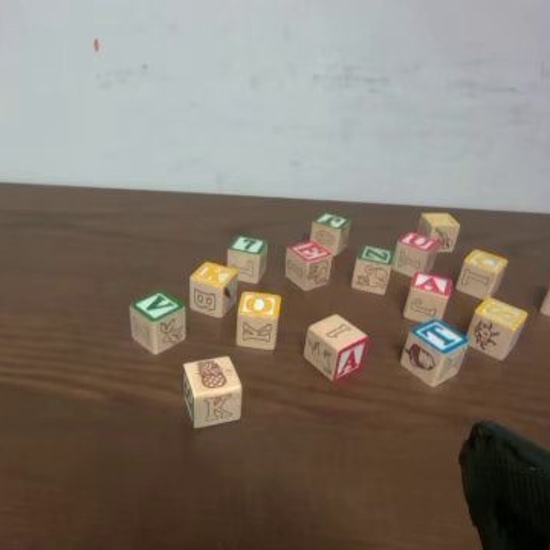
Were the wrist camera rolled upside down about its lens axis, would the yellow-faced cube at (257, 320) show up to the left or right of the red-faced cube at (431, 289)? -> right
With a barrier placed midway between the red-faced cube at (431, 289) and the yellow-faced cube at (257, 320), which side of it in the image, left or right, would the arm reach to grab the red-faced cube at (431, 289)? -> right
